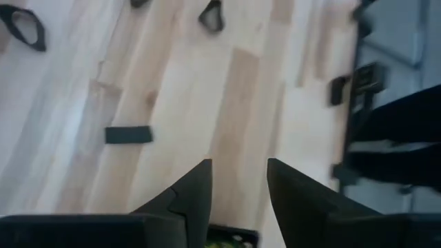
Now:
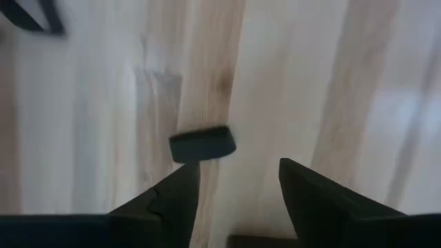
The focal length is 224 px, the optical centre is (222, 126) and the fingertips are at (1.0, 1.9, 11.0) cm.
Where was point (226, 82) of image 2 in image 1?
[152, 99]
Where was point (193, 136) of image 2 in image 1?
[124, 128]
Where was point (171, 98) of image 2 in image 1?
[111, 103]
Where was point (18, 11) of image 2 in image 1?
[13, 28]
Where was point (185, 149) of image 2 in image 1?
[116, 136]
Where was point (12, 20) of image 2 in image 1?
[10, 31]
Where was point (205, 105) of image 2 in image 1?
[135, 111]
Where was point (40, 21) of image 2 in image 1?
[32, 39]
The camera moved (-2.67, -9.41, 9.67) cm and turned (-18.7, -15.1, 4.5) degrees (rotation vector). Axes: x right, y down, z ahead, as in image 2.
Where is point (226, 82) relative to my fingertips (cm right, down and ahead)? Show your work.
Same point in image 1: (152, 99)
Lens distortion: small
Without the rotation = (152, 99) rotated by (18.7, 15.1, -4.5) degrees = (205, 26)
Disparity in y = 26 - 82 = -56 px
Pixels from centre = 26 - 126 = -100 px
Depth = (focal length * move down - pixels from centre * move ahead) / disparity = (224 * (-9.41) - (-100) * 9.67) / (-56) = (-2107.84 - (-967)) / (-56) = -1140.84 / (-56) = 20.4 cm
Right of the camera = (x - centre x) * depth / focal length = (226 - 222) * 20.4 / 224 = 0.4 cm
Down from the camera = (y - centre y) * depth / focal length = (82 - 126) * 20.4 / 224 = -4.0 cm
From the fingertips = (right, down, depth) - fingertips = (0.4, -4.0, 20.4) - (1.0, 1.9, 11.0) = (-0.6, -5.9, 9.4) cm
Would the fingertips close on that exact spot? no
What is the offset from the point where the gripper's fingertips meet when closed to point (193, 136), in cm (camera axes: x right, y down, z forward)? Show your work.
Same point in image 1: (124, 128)
Lens distortion: small
Without the rotation = (124, 128) rotated by (18.7, 15.1, -4.5) degrees = (184, 60)
Disparity in y = 60 - 136 = -76 px
Pixels from centre = 60 - 126 = -66 px
Depth = (focal length * move down - pixels from centre * move ahead) / disparity = (224 * (-9.41) - (-66) * 9.67) / (-76) = (-2107.84 - (-638.22)) / (-76) = -1469.62 / (-76) = 19.3 cm
Right of the camera = (x - centre x) * depth / focal length = (193 - 222) * 19.3 / 224 = -2.5 cm
Down from the camera = (y - centre y) * depth / focal length = (136 - 126) * 19.3 / 224 = 0.9 cm
From the fingertips = (right, down, depth) - fingertips = (-2.5, 0.9, 19.3) - (1.0, 1.9, 11.0) = (-3.5, -1.0, 8.3) cm
Would the fingertips close on that exact spot? no
